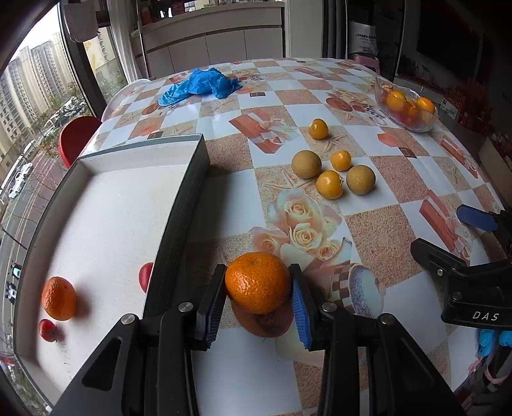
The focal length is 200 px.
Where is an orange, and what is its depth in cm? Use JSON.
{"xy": [258, 282], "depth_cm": 9.4}
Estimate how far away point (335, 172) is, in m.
0.147
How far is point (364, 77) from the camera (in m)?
0.361
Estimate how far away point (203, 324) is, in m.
0.070
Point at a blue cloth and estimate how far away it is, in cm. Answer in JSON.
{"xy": [208, 81], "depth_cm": 26.8}
